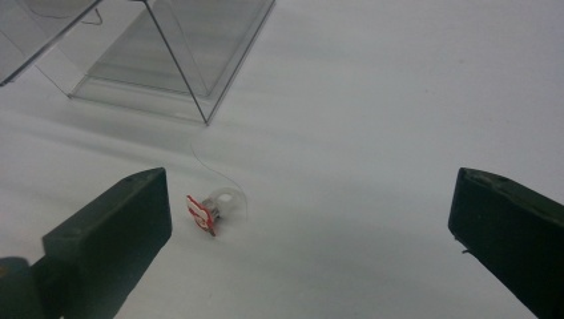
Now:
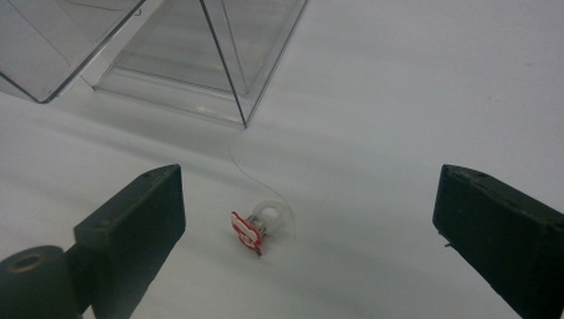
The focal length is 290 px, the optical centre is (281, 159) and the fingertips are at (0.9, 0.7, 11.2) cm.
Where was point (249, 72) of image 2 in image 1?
[209, 76]
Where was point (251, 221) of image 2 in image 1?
[205, 205]
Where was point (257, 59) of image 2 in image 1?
[217, 65]
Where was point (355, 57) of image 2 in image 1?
[311, 61]
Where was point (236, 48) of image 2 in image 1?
[192, 55]
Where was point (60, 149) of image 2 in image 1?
[34, 152]
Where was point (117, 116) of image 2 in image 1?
[90, 120]
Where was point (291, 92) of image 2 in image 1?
[250, 93]
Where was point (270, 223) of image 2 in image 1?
[224, 207]
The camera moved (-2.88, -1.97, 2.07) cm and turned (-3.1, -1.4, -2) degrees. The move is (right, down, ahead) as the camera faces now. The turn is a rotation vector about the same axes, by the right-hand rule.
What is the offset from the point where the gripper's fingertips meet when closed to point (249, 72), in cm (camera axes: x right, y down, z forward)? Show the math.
Same point in image 1: (209, 76)
Lens distortion: small
With the camera's turn undone = (209, 76) rotated by (3.1, 1.4, 2) degrees = (219, 57)
Parallax in x = 219 − 249 = -30 px
Pixels from centre = 219 − 281 = -62 px
Depth = (focal length × move right − pixels from centre × move ahead) ÷ parallax = (290 × (-2.88) − (-62) × 2.07) ÷ (-30) = (-835.2 − (-128.34)) ÷ (-30) = -706.86 ÷ (-30) = 23.6 cm
Right of the camera = (x − centre x) × depth ÷ focal length = (249 − 281) × 23.6 ÷ 290 = -2.6 cm
Down from the camera = (y − centre y) × depth ÷ focal length = (72 − 159) × 23.6 ÷ 290 = -7.1 cm
Offset = (right, down, depth) − fingertips = (-2.6, -7.1, 23.6) − (0.9, 0.7, 11.2) = (-3.5, -7.8, 12.4) cm
Between the fingers? no
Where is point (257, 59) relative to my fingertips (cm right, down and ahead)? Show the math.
Same point in image 1: (217, 65)
Lens distortion: small
With the camera's turn undone = (217, 65) rotated by (3.1, 1.4, 2) degrees = (227, 46)
Parallax in x = 227 − 257 = -30 px
Pixels from centre = 227 − 281 = -54 px
Depth = (focal length × move right − pixels from centre × move ahead) ÷ parallax = (290 × (-2.88) − (-54) × 2.07) ÷ (-30) = (-835.2 − (-111.78)) ÷ (-30) = -723.42 ÷ (-30) = 24.1 cm
Right of the camera = (x − centre x) × depth ÷ focal length = (257 − 281) × 24.1 ÷ 290 = -2.0 cm
Down from the camera = (y − centre y) × depth ÷ focal length = (59 − 159) × 24.1 ÷ 290 = -8.3 cm
Offset = (right, down, depth) − fingertips = (-2.0, -8.3, 24.1) − (0.9, 0.7, 11.2) = (-2.9, -9.0, 12.9) cm
Between the fingers? no
